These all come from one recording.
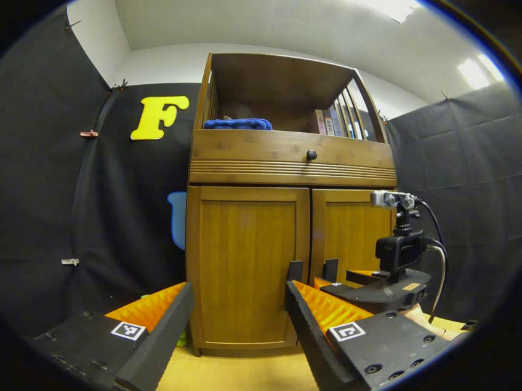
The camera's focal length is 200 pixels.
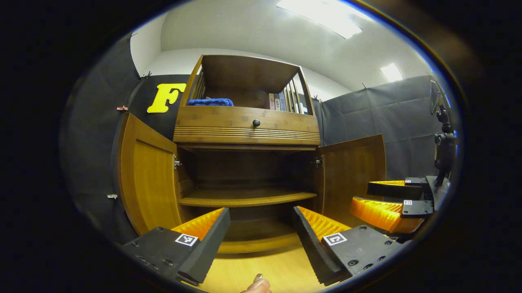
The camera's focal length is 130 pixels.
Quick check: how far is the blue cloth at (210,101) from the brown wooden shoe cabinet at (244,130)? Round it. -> 8 inches
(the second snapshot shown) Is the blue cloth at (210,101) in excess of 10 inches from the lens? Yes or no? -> yes
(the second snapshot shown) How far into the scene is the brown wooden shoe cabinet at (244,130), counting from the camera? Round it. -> 17 inches
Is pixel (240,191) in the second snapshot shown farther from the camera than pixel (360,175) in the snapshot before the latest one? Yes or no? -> yes
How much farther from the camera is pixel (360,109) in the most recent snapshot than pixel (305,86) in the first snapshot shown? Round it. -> 6 inches
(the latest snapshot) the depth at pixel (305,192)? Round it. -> 21 inches
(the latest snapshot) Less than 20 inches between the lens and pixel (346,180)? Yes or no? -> yes
